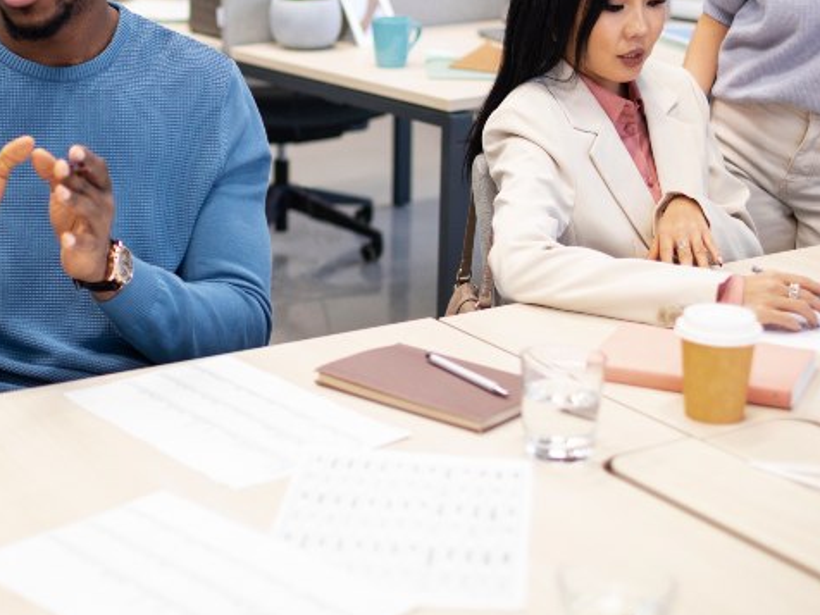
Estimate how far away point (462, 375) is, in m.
1.56
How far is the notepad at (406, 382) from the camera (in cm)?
154.4
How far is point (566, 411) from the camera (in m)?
1.42
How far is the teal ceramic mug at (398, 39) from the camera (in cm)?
346.1
